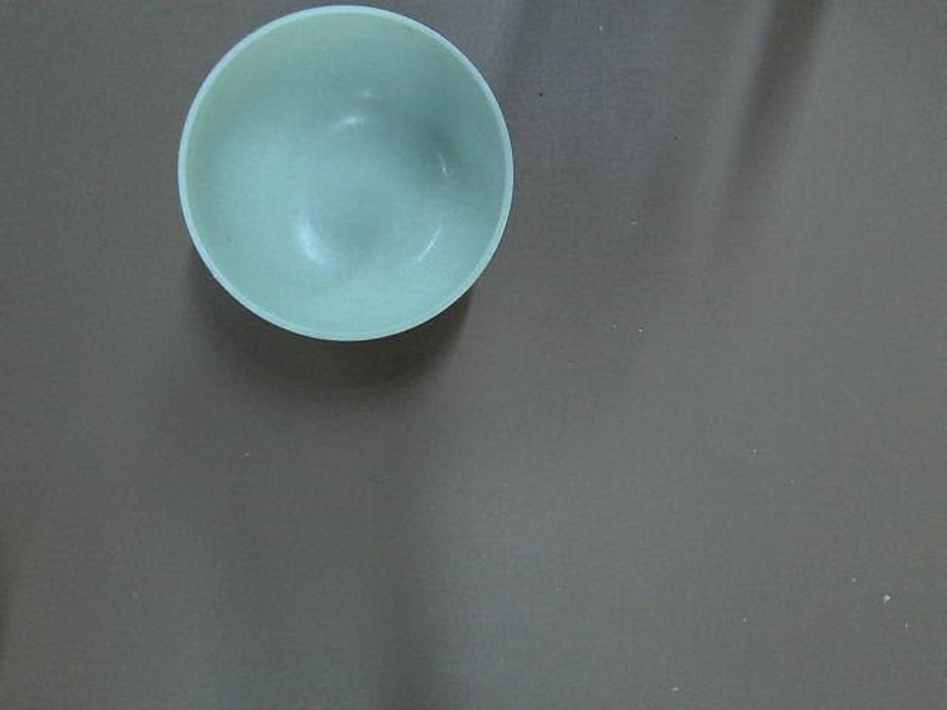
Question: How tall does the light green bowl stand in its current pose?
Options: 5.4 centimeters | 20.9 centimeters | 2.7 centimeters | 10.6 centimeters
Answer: 5.4 centimeters

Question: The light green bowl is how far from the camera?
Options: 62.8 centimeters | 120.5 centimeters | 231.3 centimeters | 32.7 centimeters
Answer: 32.7 centimeters

